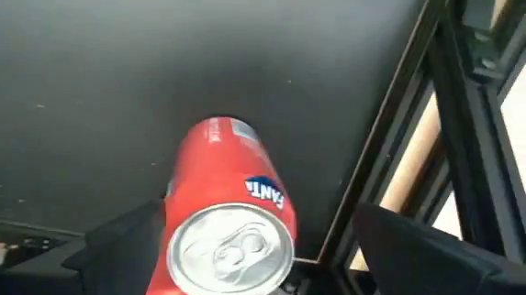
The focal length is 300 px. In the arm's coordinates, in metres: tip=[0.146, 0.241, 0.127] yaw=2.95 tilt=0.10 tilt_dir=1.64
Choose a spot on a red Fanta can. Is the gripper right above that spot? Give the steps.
Red Fanta can: pixel (225, 229)
Spot straight below the gripper: (242, 104)
Offset right in the image ≈ -0.014 m
Offset up in the image ≈ -0.022 m
Image right, in the arm's axes = (cos(yaw), sin(yaw)) = (cos(2.95), sin(2.95)) = (-0.982, 0.190)
Image up, in the arm's axes = (-sin(yaw), cos(yaw)) = (-0.190, -0.982)
Move = offset right * image right + offset up * image up = -0.014 * (-0.982, 0.190) + (-0.022) * (-0.190, -0.982) = (0.018, 0.019) m
New position = tip + move = (0.146, 0.241) + (0.018, 0.019) = (0.164, 0.260) m
Length of the move = sqrt(0.018^2 + 0.019^2) = 0.026 m
Lined up (within 0.02 m)? 0.026 >= 0.02, so no
